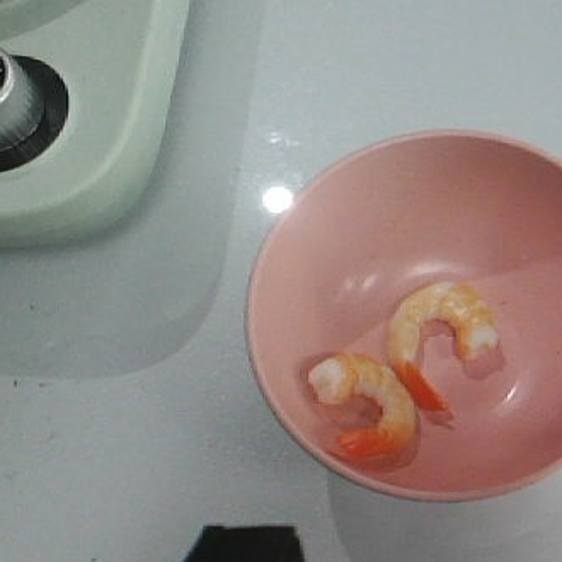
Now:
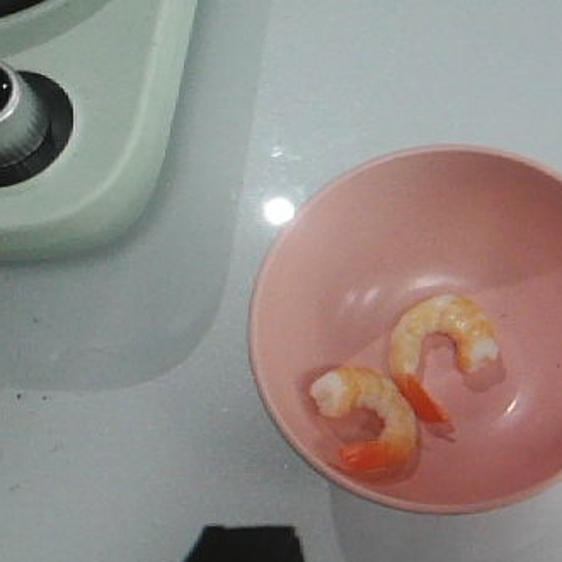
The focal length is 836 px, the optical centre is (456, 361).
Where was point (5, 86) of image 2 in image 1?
[0, 70]
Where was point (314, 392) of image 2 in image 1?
[312, 379]
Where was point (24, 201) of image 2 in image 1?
[19, 187]
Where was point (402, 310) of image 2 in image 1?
[401, 297]
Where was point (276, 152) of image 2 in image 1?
[275, 138]
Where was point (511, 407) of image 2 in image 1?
[510, 395]
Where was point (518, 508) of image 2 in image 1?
[517, 496]
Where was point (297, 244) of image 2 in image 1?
[294, 230]
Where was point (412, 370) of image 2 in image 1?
[411, 357]
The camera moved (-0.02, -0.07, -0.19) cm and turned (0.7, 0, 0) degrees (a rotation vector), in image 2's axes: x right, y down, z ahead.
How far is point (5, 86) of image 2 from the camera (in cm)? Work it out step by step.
Same point in image 1: (0, 70)
Lens distortion: too large to triangulate
Depth ≈ 29.8 cm
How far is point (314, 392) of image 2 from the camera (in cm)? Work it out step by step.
Same point in image 1: (312, 379)
Lens distortion: small
Corrected for the turn = (312, 379) rotated by (-0.7, 0, 0) degrees = (312, 389)
Shift in y = 389 - 392 = -3 px, too small to triangulate
Depth ≈ 30.8 cm
